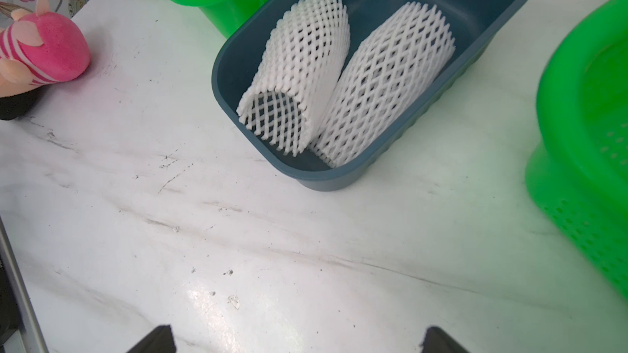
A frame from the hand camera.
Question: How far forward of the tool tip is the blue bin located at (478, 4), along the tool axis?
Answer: Approximately 22.2 centimetres.

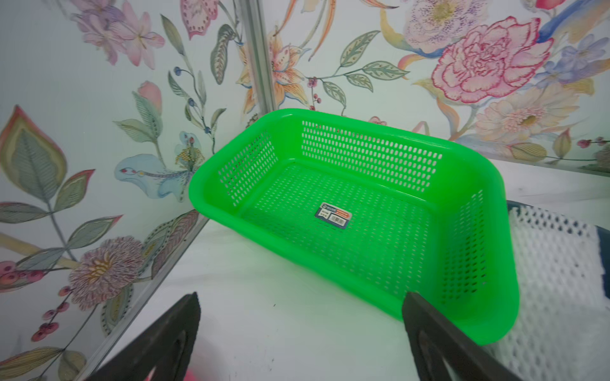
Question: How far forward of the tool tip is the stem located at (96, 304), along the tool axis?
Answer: Approximately 12.2 centimetres.

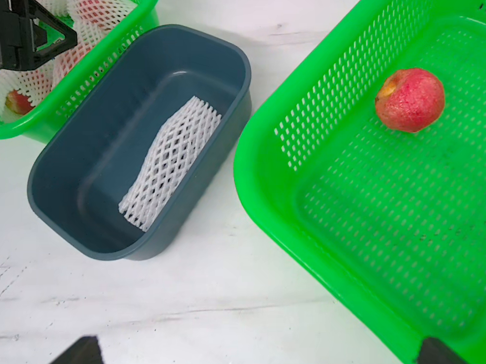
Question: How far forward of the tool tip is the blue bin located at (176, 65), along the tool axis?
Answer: Approximately 37.5 centimetres.

